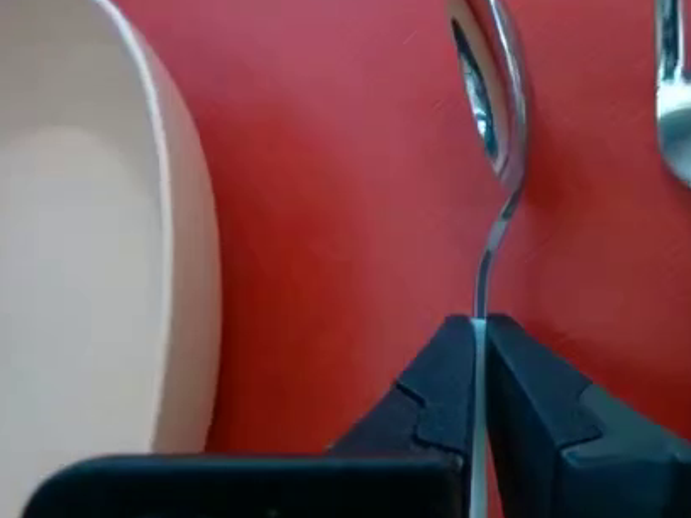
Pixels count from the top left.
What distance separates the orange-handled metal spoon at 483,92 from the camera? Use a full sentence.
In camera coordinates, the orange-handled metal spoon at 483,92 has a depth of 0.111 metres.
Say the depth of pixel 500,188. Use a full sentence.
Relative to the camera, pixel 500,188 sits at a depth of 0.122 metres.
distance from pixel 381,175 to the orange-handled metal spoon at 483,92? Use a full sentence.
The actual distance between pixel 381,175 and the orange-handled metal spoon at 483,92 is close to 0.040 metres.
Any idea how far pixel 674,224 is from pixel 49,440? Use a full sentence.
Pixel 49,440 lies at a distance from pixel 674,224 of about 0.204 metres.
